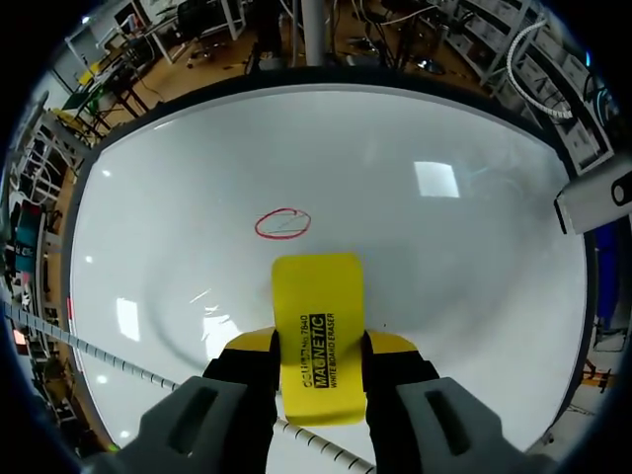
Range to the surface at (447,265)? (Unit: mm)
135 millimetres.
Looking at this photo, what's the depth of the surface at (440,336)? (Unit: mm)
125 millimetres.
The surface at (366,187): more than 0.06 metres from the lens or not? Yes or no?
Yes.
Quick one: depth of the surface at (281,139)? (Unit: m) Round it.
0.16 metres.
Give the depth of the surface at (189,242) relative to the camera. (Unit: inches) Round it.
6 inches.
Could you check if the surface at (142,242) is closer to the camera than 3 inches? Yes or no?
No.
